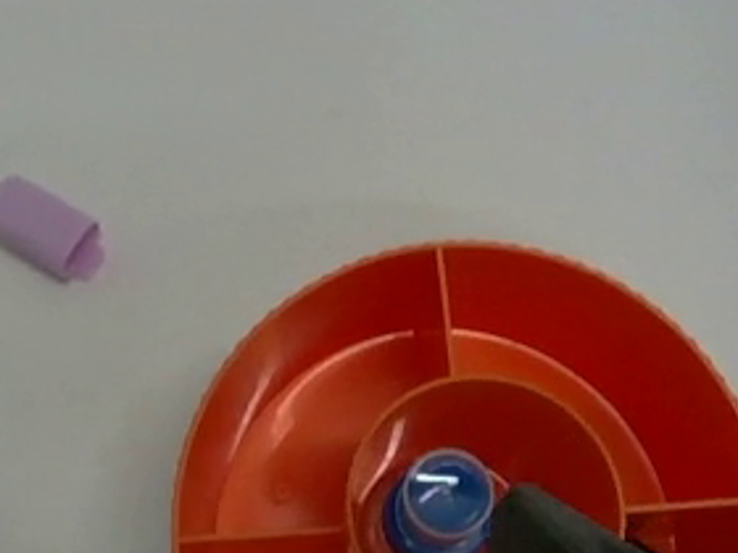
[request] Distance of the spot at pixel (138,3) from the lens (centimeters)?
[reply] Depth: 41.2 cm.
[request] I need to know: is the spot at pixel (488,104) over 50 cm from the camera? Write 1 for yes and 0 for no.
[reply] 0
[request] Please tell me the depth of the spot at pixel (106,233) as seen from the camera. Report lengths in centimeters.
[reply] Roughly 37.7 cm.
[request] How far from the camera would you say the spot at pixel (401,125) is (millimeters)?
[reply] 398 mm or so.
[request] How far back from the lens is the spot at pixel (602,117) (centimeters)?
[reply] Looks like 40.3 cm.
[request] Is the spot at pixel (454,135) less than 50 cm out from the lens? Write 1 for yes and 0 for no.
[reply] 1
